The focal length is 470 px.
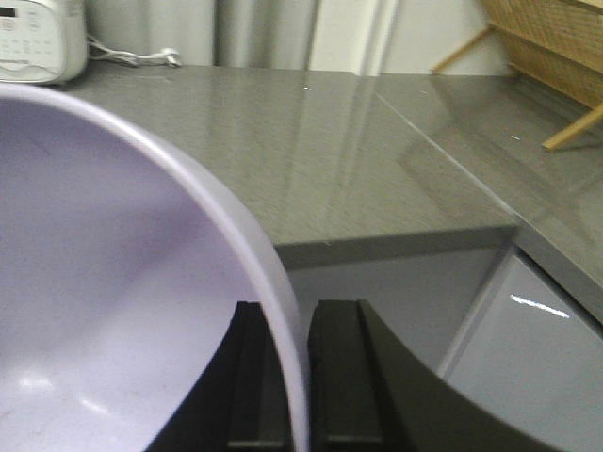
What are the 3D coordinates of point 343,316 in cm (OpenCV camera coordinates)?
(0.9, 2.5, 10.8)

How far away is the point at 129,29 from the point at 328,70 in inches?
18.02

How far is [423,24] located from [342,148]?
1.757ft

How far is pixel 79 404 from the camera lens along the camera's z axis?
0.16 m

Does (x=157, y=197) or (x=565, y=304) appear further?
(x=565, y=304)

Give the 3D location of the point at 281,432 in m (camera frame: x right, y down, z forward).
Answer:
(-0.003, 0.035, 0.073)

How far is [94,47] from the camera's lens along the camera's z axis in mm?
959

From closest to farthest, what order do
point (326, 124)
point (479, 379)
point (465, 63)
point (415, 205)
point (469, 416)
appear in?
point (469, 416), point (415, 205), point (479, 379), point (326, 124), point (465, 63)

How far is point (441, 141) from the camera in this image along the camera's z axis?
0.89m

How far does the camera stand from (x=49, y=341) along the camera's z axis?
159 mm

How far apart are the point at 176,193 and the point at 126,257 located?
3.8 cm

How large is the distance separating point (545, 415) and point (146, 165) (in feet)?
2.43

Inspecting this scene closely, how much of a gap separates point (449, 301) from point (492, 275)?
3.14 inches

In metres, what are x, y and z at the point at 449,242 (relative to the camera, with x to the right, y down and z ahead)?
(0.211, 0.046, 0.670)

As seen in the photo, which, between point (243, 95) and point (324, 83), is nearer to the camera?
point (243, 95)

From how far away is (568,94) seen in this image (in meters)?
1.12

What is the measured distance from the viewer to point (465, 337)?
0.83m

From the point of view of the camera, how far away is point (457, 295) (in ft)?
2.54

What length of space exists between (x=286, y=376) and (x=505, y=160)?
0.86m

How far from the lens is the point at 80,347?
0.16 meters

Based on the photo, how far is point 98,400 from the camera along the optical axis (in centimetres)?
15.6

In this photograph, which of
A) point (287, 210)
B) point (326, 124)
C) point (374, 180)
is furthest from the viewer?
point (326, 124)

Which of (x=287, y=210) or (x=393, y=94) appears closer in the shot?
(x=287, y=210)
